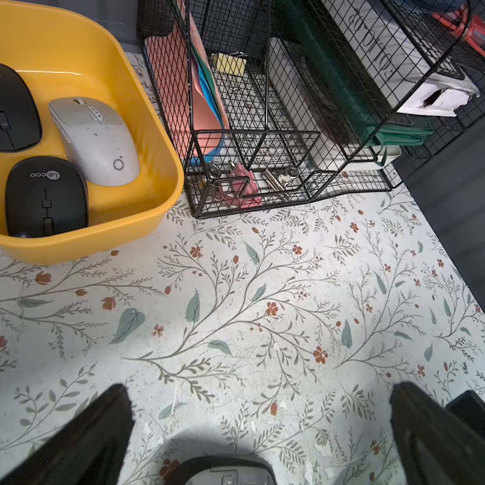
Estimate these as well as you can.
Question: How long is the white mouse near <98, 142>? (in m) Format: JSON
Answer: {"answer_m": 0.092}

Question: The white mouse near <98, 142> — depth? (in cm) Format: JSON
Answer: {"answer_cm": 26.4}

